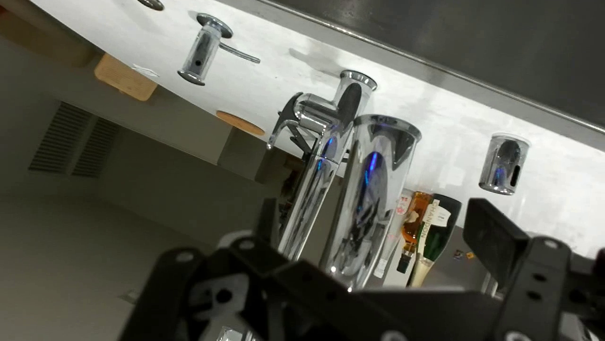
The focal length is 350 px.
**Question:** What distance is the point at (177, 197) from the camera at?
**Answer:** That's 6.934 meters.

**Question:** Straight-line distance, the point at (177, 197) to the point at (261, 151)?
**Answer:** Close to 2.175 meters.

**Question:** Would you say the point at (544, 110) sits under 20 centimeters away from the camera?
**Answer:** No.

